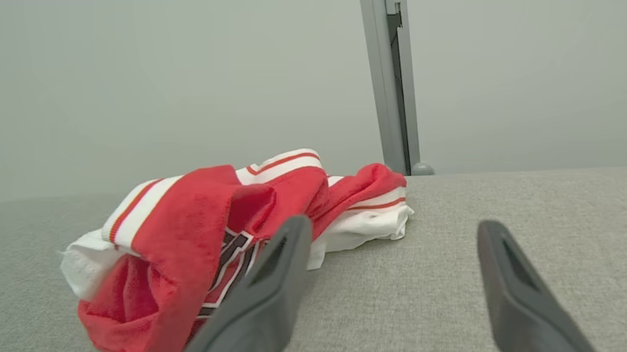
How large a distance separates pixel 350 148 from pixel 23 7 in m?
0.588

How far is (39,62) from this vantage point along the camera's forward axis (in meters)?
0.850

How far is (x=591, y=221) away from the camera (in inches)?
11.14

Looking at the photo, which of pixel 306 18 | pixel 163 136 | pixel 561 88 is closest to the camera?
pixel 561 88

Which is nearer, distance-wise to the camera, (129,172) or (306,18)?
(306,18)

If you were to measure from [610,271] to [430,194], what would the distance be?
0.557 ft

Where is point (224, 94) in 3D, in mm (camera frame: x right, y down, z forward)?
(-144, -134, 763)

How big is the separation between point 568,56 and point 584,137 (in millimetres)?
129

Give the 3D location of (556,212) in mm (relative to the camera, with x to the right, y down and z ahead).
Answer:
(190, 28, 304)

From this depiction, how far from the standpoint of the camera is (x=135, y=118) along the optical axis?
842mm

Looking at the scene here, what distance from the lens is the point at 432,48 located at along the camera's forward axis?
620 millimetres

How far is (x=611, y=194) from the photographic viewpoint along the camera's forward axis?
0.313 meters

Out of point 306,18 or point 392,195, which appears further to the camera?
point 306,18

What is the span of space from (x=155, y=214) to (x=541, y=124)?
23.20 inches

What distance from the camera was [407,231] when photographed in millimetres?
323

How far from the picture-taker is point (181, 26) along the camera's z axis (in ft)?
2.398

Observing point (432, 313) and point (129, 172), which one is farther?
point (129, 172)

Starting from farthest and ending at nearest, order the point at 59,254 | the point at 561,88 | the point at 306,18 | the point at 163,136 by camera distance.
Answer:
the point at 163,136 → the point at 306,18 → the point at 561,88 → the point at 59,254

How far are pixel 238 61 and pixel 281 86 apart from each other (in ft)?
0.251

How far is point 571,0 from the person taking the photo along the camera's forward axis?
52.8 centimetres

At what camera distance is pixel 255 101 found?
2.463 ft

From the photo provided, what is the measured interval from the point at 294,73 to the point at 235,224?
0.501 m

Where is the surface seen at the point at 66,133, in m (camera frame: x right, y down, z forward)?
(-0.462, -0.077, 0.911)
